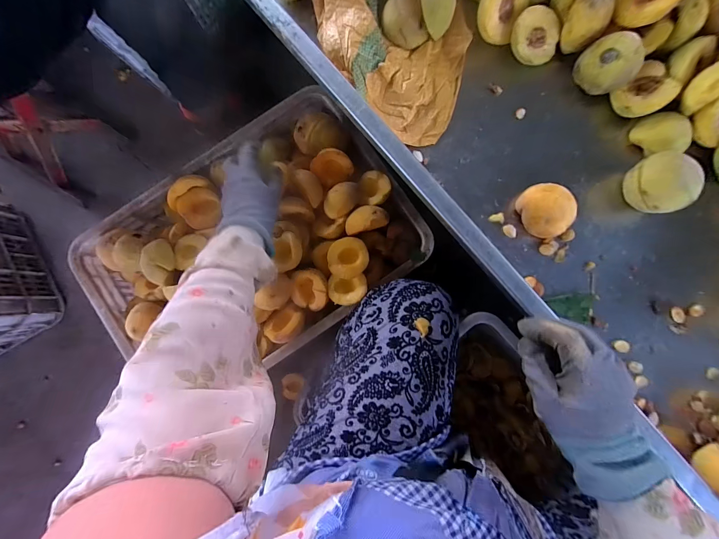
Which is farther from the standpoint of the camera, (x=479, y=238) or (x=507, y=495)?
(x=507, y=495)

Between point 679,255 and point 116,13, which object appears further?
point 116,13

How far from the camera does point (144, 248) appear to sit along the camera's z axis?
46.9 centimetres

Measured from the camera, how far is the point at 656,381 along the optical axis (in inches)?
14.24

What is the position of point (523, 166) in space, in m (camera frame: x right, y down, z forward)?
(0.209, -0.131, 0.387)

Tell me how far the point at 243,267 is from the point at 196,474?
0.212 m

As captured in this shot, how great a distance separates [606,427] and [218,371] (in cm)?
32.1

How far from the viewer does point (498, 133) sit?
1.285 ft

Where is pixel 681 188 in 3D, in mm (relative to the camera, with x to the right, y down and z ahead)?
(350, -88, 330)

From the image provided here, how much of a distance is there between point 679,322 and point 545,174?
239mm

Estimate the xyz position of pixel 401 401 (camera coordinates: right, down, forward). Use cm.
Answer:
(5.2, 16.3, 37.4)

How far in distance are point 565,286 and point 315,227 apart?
373mm

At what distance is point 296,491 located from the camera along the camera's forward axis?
12.23 inches

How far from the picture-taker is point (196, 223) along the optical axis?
510 mm

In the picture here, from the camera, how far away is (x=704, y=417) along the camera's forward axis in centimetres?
36.0

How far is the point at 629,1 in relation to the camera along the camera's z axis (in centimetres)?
36.7

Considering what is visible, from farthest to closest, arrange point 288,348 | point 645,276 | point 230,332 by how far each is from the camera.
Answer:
point 288,348, point 645,276, point 230,332

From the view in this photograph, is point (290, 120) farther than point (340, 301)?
Yes

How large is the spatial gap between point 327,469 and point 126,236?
18.30 inches

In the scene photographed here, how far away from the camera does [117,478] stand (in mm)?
166

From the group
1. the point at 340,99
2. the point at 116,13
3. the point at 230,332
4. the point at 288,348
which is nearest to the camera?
the point at 230,332

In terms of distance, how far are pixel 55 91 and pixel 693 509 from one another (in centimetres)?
136.3

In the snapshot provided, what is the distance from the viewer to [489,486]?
369 mm
